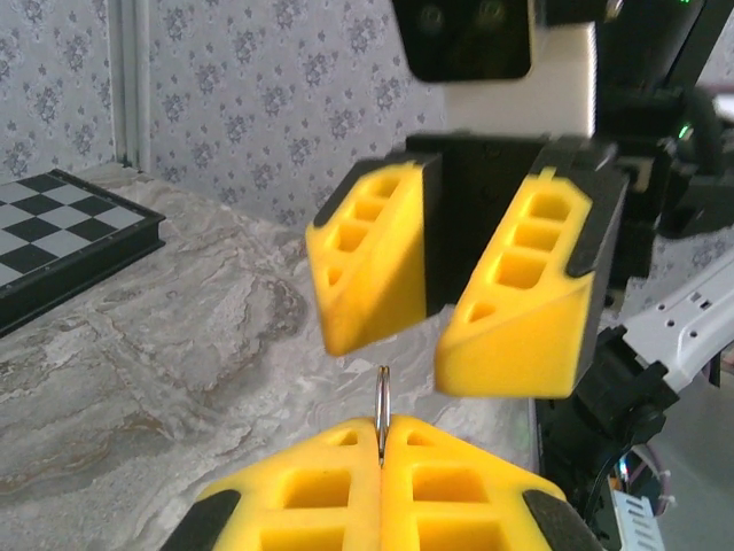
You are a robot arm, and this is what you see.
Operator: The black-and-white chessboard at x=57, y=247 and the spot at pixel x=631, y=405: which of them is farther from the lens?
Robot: the black-and-white chessboard at x=57, y=247
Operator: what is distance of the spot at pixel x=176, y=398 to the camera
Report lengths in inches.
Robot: 16.3 inches
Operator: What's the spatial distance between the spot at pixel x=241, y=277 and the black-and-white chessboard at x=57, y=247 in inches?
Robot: 7.9 inches
